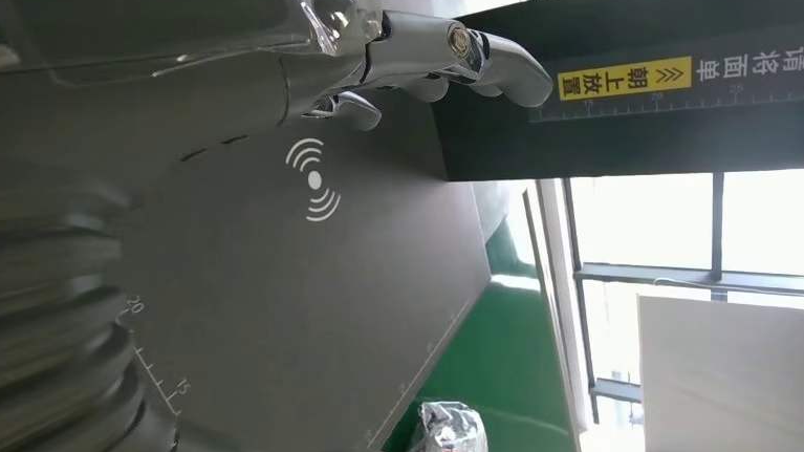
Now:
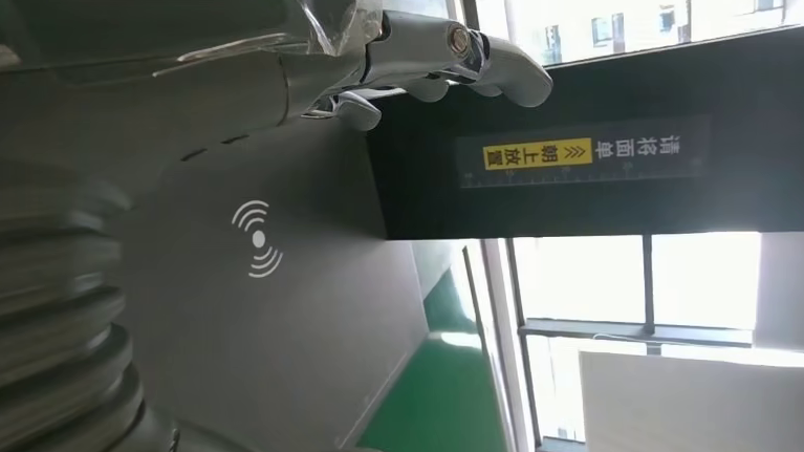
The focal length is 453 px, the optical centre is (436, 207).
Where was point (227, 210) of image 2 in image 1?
[282, 150]
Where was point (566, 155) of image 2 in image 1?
[659, 79]
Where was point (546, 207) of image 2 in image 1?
[630, 141]
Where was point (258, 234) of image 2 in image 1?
[314, 175]
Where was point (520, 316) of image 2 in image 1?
[576, 260]
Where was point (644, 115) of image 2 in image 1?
[764, 24]
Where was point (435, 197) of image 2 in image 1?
[501, 133]
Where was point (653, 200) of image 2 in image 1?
[767, 130]
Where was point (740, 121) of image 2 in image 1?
out of view
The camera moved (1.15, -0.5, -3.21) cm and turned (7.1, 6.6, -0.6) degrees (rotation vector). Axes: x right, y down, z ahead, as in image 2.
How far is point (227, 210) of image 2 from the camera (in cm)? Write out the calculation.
In image 1: (282, 150)
Lens distortion: small
Corrected for the turn = (282, 150) rotated by (-7.1, -6.6, 0.6) degrees = (223, 203)
Shift in y = 203 − 210 = -7 px, too small to triangulate
Estimated depth ≈ 27.8 cm
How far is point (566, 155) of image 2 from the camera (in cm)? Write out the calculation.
In image 1: (659, 79)
Lens distortion: small
Corrected for the turn = (659, 79) rotated by (-7.1, -6.6, 0.6) degrees = (594, 144)
Shift in x = 594 − 566 = 28 px
Pixels from centre = 594 − 436 = 158 px
Depth = (focal length × move right − pixels from centre × move ahead) ÷ shift = (453 × 1.15 − 158 × (-3.21)) ÷ 28 = (520.95 − (-507.18)) ÷ 28 = 1028.13 ÷ 28 = 36.7 cm
